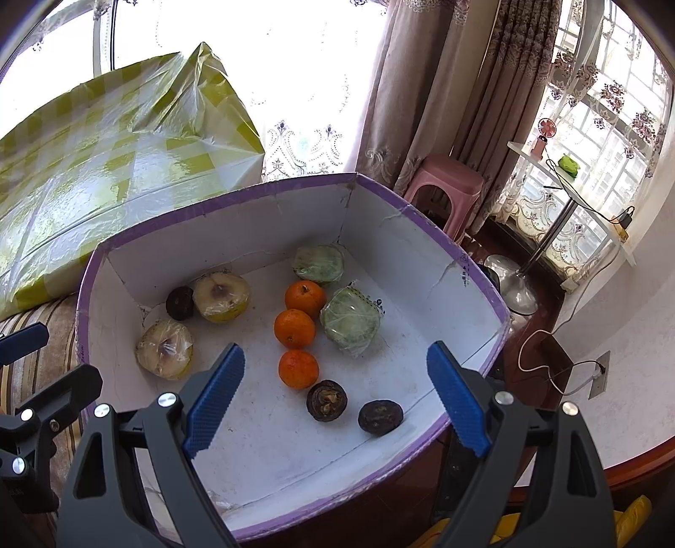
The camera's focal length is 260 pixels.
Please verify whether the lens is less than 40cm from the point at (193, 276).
Yes.
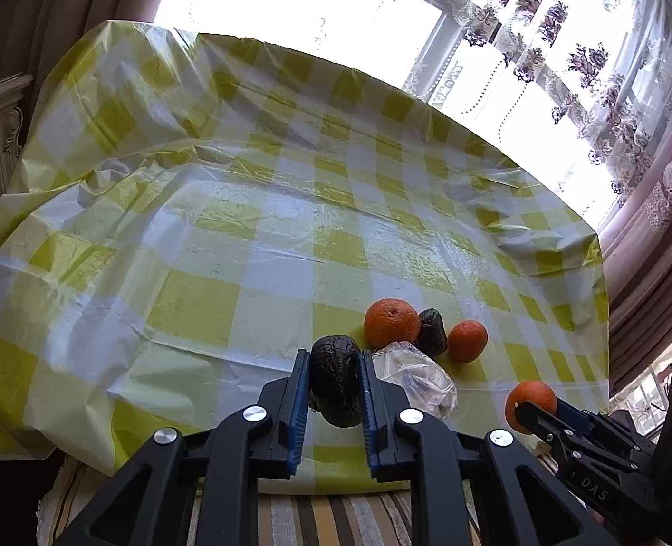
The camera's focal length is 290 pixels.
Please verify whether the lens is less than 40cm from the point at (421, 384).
Yes.
